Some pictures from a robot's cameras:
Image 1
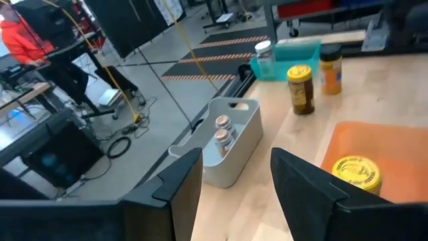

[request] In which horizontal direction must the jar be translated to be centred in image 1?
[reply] Left.
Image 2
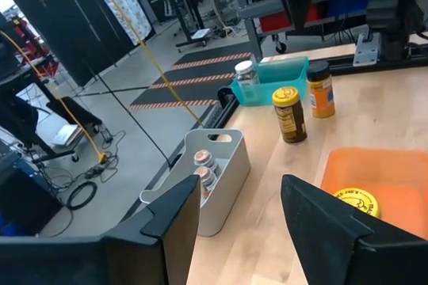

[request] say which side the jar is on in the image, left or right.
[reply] Right.
